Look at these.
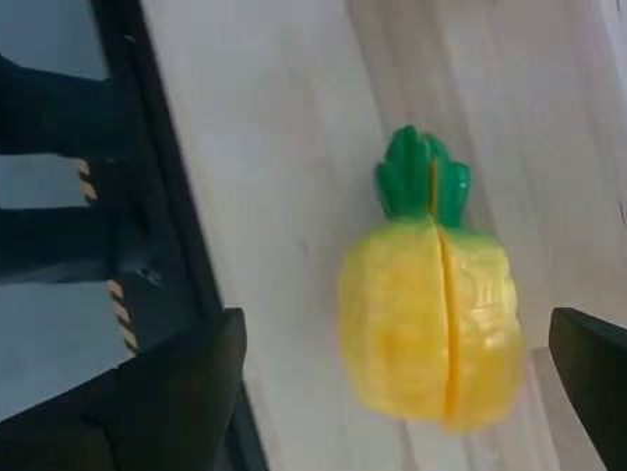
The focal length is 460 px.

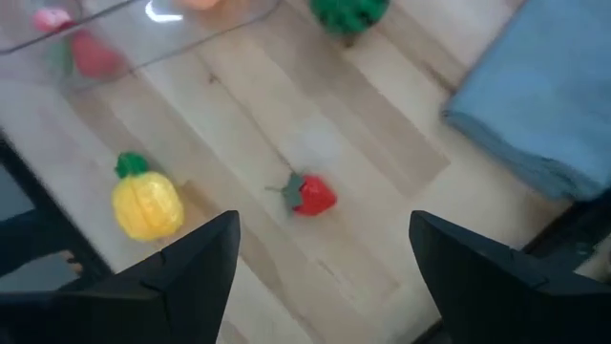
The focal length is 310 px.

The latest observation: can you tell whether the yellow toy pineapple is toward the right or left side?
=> Left.
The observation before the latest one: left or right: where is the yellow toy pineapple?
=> Right.
